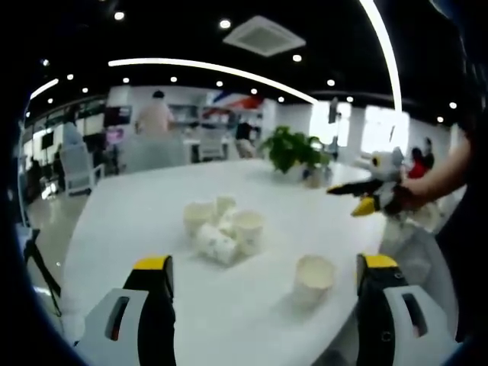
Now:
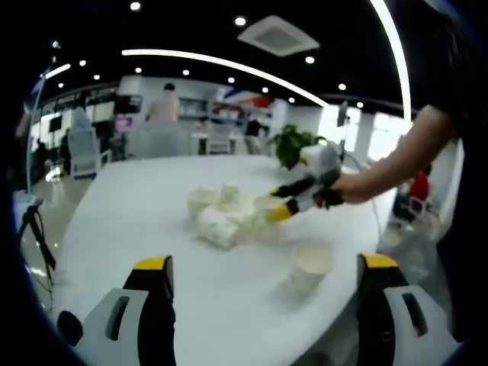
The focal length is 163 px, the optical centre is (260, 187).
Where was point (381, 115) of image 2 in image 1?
[372, 108]
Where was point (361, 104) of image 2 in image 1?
[350, 99]
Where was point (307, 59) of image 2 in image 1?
[294, 58]
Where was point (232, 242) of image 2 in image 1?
[233, 258]
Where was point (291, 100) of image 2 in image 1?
[281, 99]
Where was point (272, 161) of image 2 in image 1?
[266, 164]
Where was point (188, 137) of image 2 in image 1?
[180, 146]
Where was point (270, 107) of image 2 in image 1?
[260, 108]
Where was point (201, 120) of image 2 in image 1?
[192, 126]
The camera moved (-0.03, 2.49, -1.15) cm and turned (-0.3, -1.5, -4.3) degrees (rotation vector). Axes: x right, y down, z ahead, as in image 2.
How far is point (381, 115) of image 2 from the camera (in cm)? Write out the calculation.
In image 1: (372, 108)
Lens distortion: too large to triangulate
Depth by eye ≈ 382.6 cm
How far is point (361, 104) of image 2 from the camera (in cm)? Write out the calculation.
In image 1: (350, 99)
Lens distortion: too large to triangulate
Depth by eye ≈ 414.5 cm
